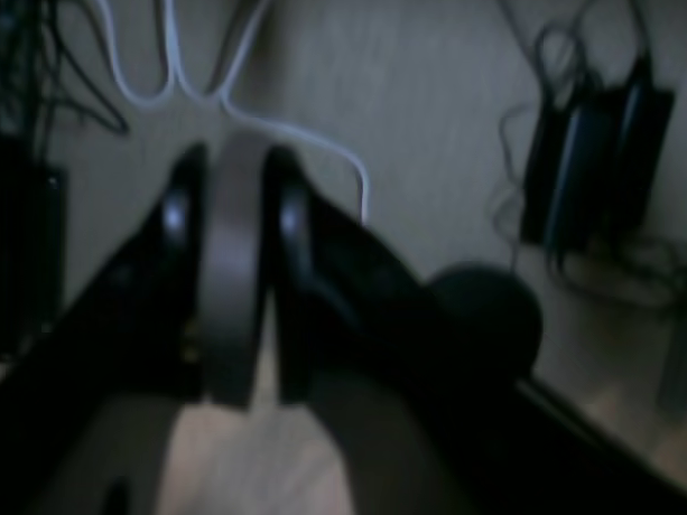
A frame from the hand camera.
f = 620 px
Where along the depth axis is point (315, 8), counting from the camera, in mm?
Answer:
The camera is 467 mm from point (315, 8).
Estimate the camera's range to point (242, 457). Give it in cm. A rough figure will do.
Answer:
The depth is 60 cm.
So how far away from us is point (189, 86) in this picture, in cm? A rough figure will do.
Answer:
That's 47 cm.
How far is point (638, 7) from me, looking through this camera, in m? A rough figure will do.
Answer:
The depth is 0.52 m.
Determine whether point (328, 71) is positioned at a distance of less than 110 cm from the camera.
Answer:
Yes.
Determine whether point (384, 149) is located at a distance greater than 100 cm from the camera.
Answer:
No.
